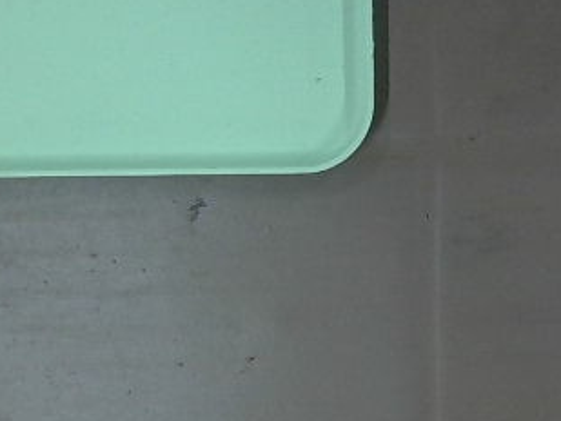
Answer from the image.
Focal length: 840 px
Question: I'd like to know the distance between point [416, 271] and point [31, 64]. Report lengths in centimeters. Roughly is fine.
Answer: The distance is about 21 cm.

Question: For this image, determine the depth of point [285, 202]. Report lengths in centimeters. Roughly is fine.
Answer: It's roughly 43 cm from the lens.

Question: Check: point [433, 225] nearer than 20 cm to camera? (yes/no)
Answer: no

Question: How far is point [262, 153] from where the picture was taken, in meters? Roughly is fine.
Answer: The depth is 0.43 m.

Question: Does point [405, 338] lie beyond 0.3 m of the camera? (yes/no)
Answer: yes

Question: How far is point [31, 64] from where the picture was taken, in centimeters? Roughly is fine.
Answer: Estimated at 43 cm.

